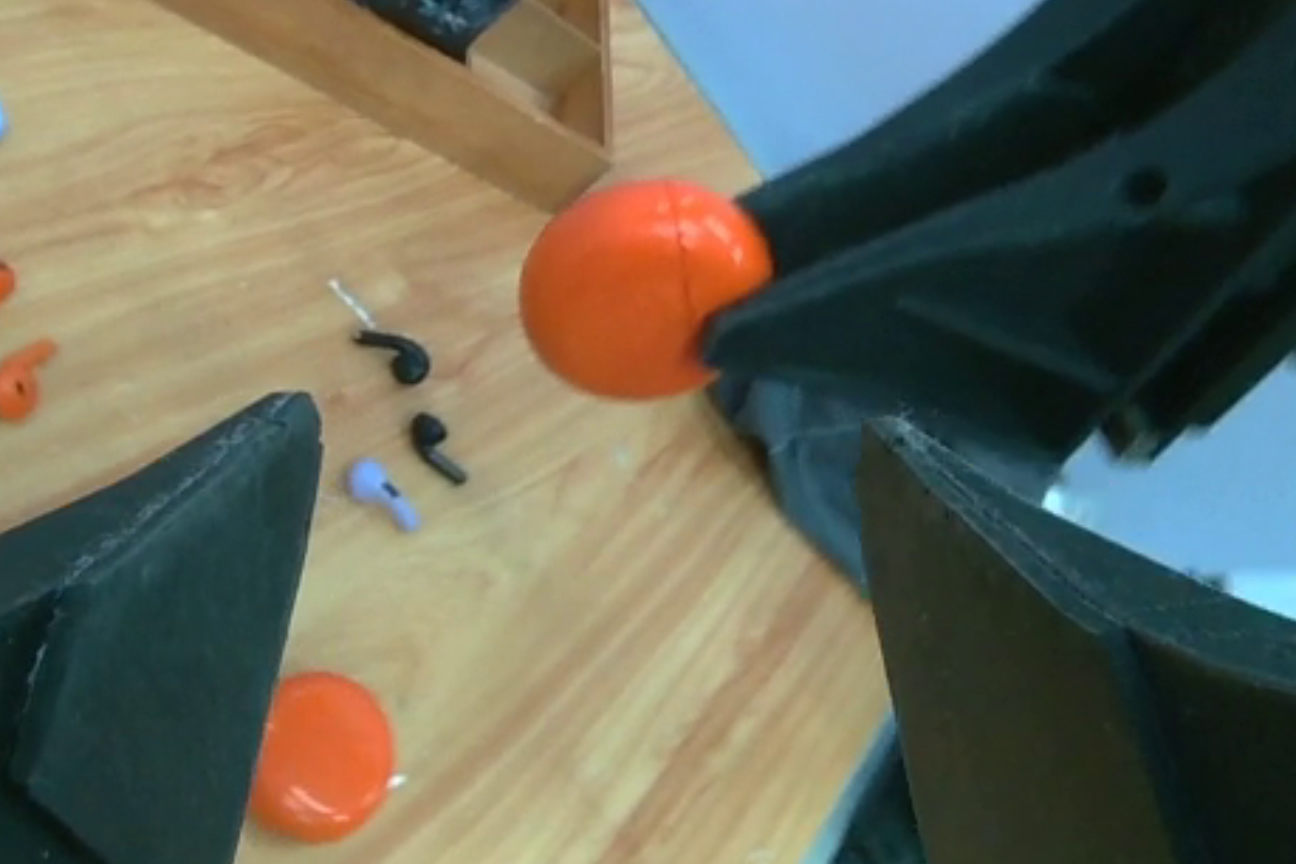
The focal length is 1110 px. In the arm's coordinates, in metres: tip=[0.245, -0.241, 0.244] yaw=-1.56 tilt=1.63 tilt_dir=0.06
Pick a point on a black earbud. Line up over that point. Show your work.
Black earbud: pixel (427, 430)
Going straight down, the gripper lands at: (37, 857)
Gap right in the picture: about 0.087 m
Gap up in the picture: about 0.174 m
Picture right, in the arm's axes = (cos(yaw), sin(yaw)) = (cos(-1.56), sin(-1.56)) = (0.011, -1.000)
Picture up, in the arm's axes = (-sin(yaw), cos(yaw)) = (1.000, 0.011)
Move = gap right * picture right + gap up * picture up = 0.087 * (0.011, -1.000) + 0.174 * (1.000, 0.011) = (0.175, -0.085) m
Goal = tip + move = (0.245, -0.241) + (0.175, -0.085) = (0.420, -0.326) m
Length of the move = sqrt(0.175^2 + (-0.085)^2) = 0.195 m
Lined up already (within 0.02 m)? 0.195 >= 0.02, so no
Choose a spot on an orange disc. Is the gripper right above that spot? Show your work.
Orange disc: pixel (628, 275)
Going straight down, the gripper lands at: (37, 857)
Gap right in the picture: about 0.019 m
Gap up in the picture: about 0.051 m
Picture right, in the arm's axes = (cos(yaw), sin(yaw)) = (cos(-1.56), sin(-1.56)) = (0.011, -1.000)
Picture up, in the arm's axes = (-sin(yaw), cos(yaw)) = (1.000, 0.011)
Move = gap right * picture right + gap up * picture up = 0.019 * (0.011, -1.000) + 0.051 * (1.000, 0.011) = (0.051, -0.018) m
Goal = tip + move = (0.245, -0.241) + (0.051, -0.018) = (0.296, -0.259) m
Length of the move = sqrt(0.051^2 + (-0.018)^2) = 0.054 m
Lined up (within 0.02 m)? 0.054 >= 0.02, so no
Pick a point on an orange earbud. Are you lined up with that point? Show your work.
Orange earbud: pixel (12, 388)
Going straight down, the gripper lands at: (37, 857)
Gap right in the picture: about -0.056 m
Gap up in the picture: about 0.119 m
Picture right, in the arm's axes = (cos(yaw), sin(yaw)) = (cos(-1.56), sin(-1.56)) = (0.011, -1.000)
Picture up, in the arm's axes = (-sin(yaw), cos(yaw)) = (1.000, 0.011)
Move = gap right * picture right + gap up * picture up = -0.056 * (0.011, -1.000) + 0.119 * (1.000, 0.011) = (0.118, 0.057) m
Goal = tip + move = (0.245, -0.241) + (0.118, 0.057) = (0.363, -0.184) m
Length of the move = sqrt(0.118^2 + 0.057^2) = 0.131 m
Lined up (within 0.02 m)? 0.131 >= 0.02, so no
